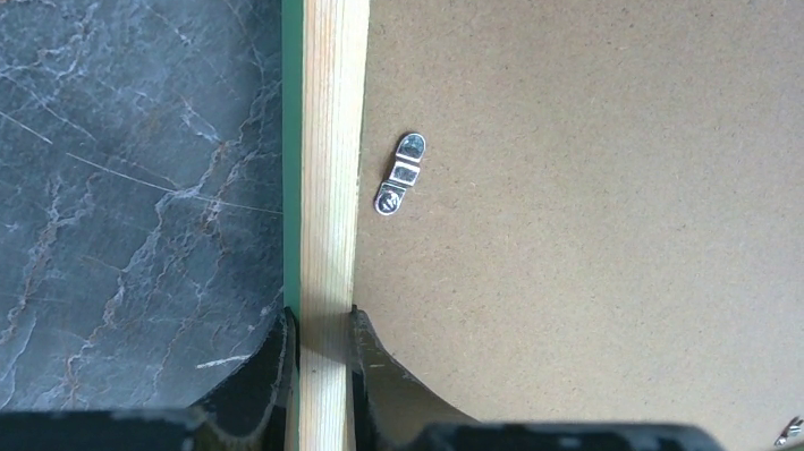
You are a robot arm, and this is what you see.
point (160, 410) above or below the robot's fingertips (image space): Below.
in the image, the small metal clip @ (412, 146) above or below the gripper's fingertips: Above.
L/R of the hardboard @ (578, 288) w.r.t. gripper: Right.
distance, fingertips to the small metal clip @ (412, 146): 5.7cm.
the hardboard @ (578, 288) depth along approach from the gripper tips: 2.2cm.
